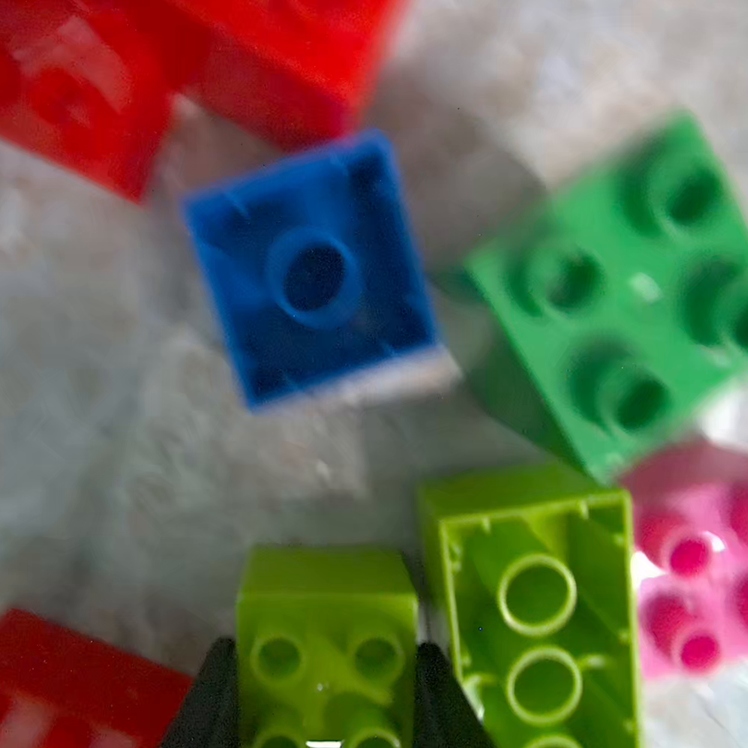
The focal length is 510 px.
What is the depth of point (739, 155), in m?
0.098
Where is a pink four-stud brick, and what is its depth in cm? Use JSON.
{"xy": [722, 581], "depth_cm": 9.4}
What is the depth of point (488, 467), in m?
0.105
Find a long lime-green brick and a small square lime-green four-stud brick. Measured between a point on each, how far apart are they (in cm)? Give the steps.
Long lime-green brick: pixel (536, 645), depth ≈ 9.3 cm
Small square lime-green four-stud brick: pixel (322, 700), depth ≈ 8.8 cm
Gap across the image ≈ 4.0 cm
Depth gap = 9.3 - 8.8 = 0.5 cm
Straight-line distance = √(gap across the image² + depth gap²) = √(4.0² + 0.5²) = 4.0 cm
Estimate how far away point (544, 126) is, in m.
0.097
